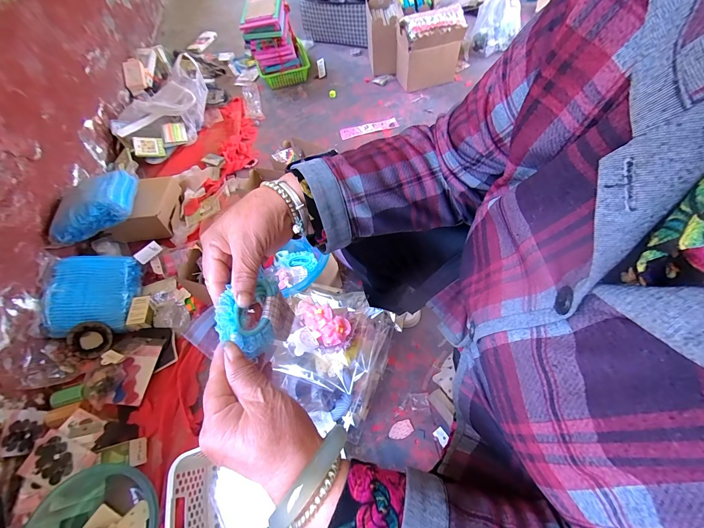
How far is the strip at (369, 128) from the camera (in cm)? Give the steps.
Opposite edges: (340, 135), (397, 122)
Real size ≈ 23.9 cm
Size in the image = sqrt((397 - 340)^2 + (135 - 122)^2) = 58 px
Focal length ≈ 300 px
Depth = focal length * real size / size in the image = 300 * 23.9 / 58 = 123.6 cm
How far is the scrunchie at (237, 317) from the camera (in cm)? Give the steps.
Opposite edges: (260, 271), (259, 356)
Real size ≈ 7.9 cm
Size in the image = sqrt((260 - 259)^2 + (356 - 271)^2) = 85 px
Depth = focal length * real size / size in the image = 300 * 7.9 / 85 = 27.9 cm
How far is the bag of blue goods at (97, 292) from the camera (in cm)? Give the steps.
Opposite edges: (42, 293), (139, 293)
Real size ≈ 26.3 cm
Size in the image = 139 - 42 = 97 px
Depth = focal length * real size / size in the image = 300 * 26.3 / 97 = 81.3 cm
